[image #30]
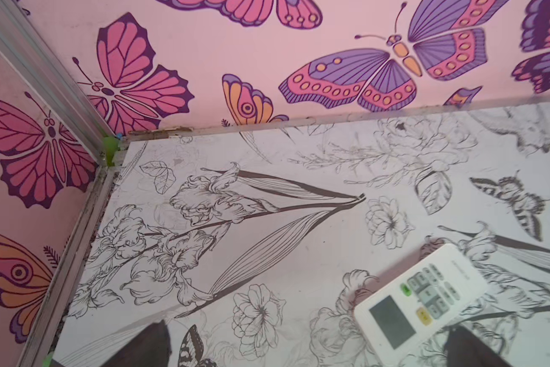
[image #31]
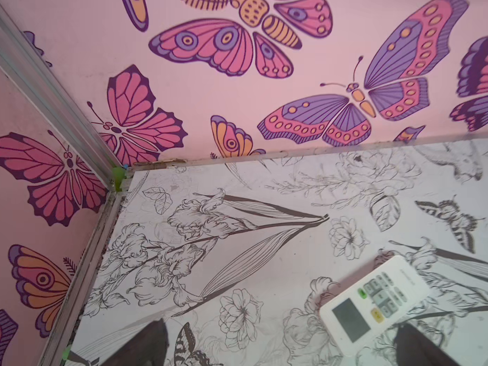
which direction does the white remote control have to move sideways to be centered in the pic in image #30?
left

